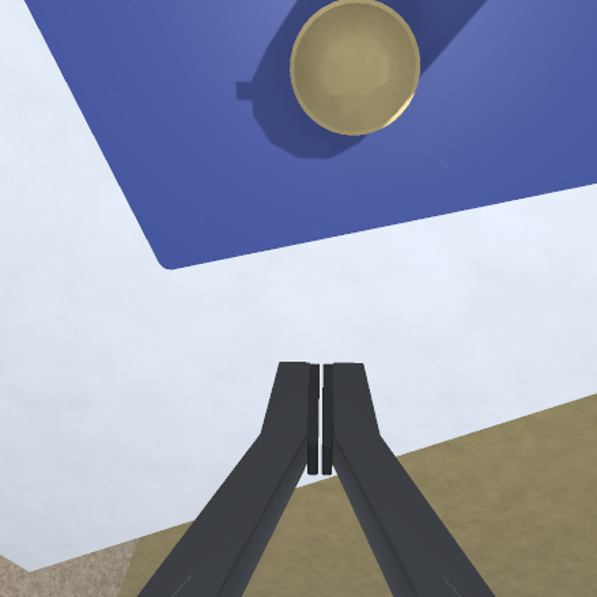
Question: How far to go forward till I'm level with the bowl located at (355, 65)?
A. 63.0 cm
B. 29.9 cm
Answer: B

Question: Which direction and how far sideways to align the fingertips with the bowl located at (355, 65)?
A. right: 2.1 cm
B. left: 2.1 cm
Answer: A

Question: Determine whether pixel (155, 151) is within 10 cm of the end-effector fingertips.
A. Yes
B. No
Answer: B

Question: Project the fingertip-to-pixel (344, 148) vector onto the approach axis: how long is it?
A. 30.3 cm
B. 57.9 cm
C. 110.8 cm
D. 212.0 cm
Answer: A

